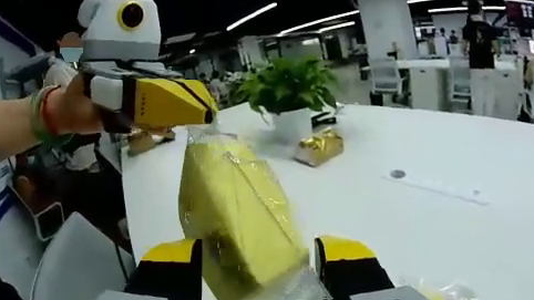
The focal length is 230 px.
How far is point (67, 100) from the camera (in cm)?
17.9
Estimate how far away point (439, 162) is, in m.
0.486
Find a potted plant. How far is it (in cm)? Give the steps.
Position in the image: (289, 89)
Endpoints: (270, 112), (324, 64)
Span in pixels = sqrt((324 - 270)**2 + (112 - 64)**2) = 72 px
Actual span ~ 26.7 cm
Distance = focal length * actual span / span in pixels = 230 * 26.7 / 72 = 85.3 cm
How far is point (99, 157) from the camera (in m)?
1.047
